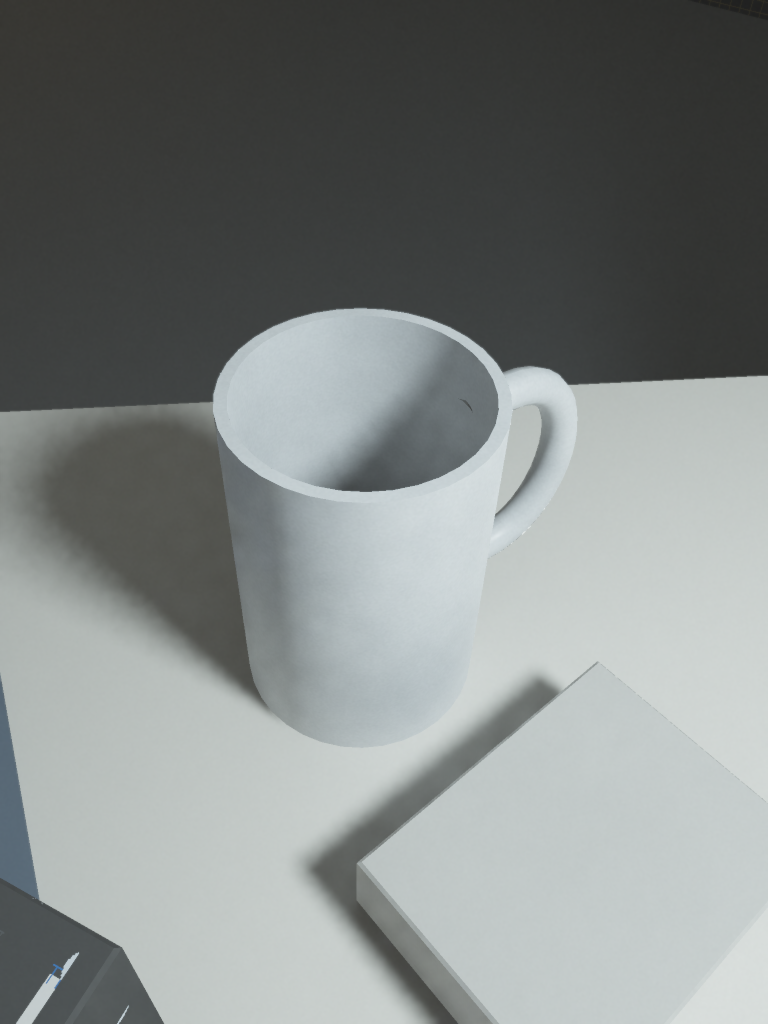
Give me the range from the camera to the mug at x=377, y=562. A rough figure will do. -> 0.2 meters
Can you tell how much farther the camera is from the spot at x=534, y=124 than from the spot at x=555, y=917? A rough figure will do. -> 1.8 meters
How far is the spot at x=18, y=266 from where the picture was taken? A rough figure will do. -> 1.6 meters
distance the mug at x=377, y=562 and the spot at x=534, y=124
A rough figure will do. -> 2.0 meters
The spot at x=314, y=103 vs the spot at x=38, y=276, which is nearer the lens? -> the spot at x=38, y=276
